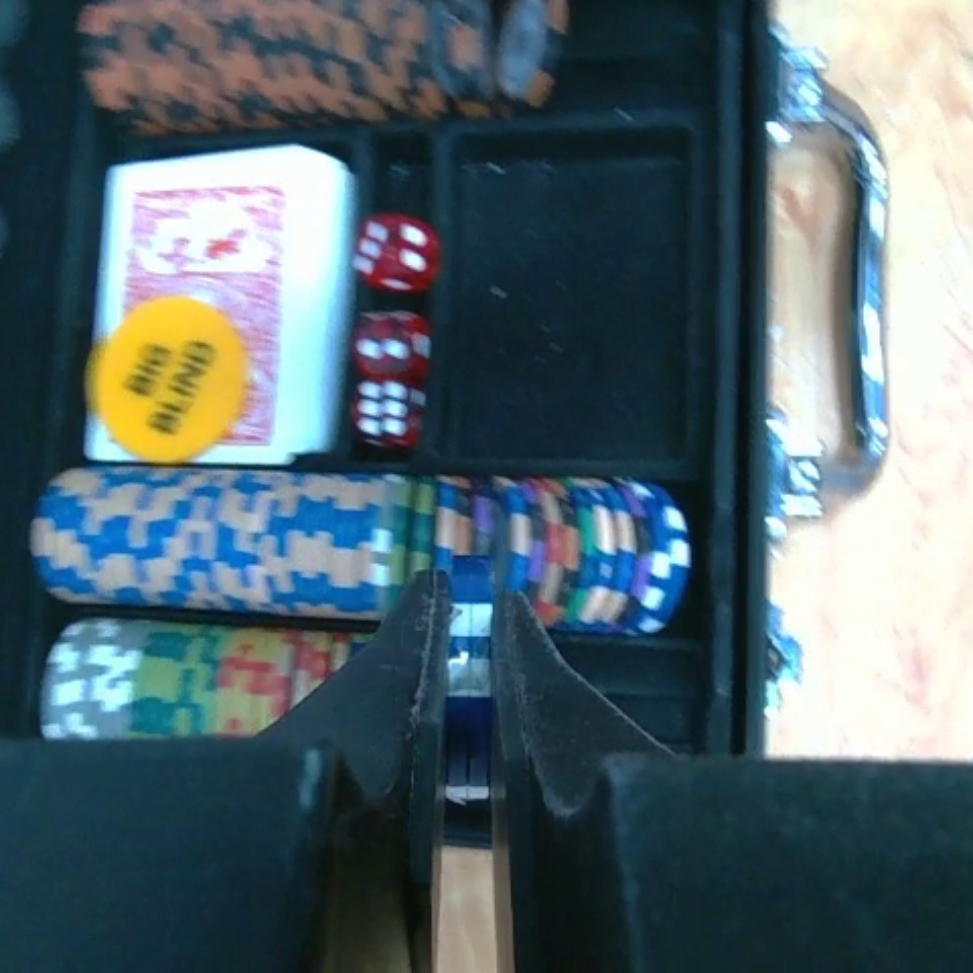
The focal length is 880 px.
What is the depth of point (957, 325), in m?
0.25
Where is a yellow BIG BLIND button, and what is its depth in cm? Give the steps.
Position in the image: (167, 376)
Edges: (114, 436), (227, 323)
Span in pixels = √((227 - 114)² + (436 - 323)²) = 160 px
Actual span ≈ 4.6 cm
Depth = focal length · actual span / span in pixels = 880 · 4.6 / 160 = 25.3 cm
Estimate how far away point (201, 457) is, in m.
0.25
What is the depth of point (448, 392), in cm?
25.9
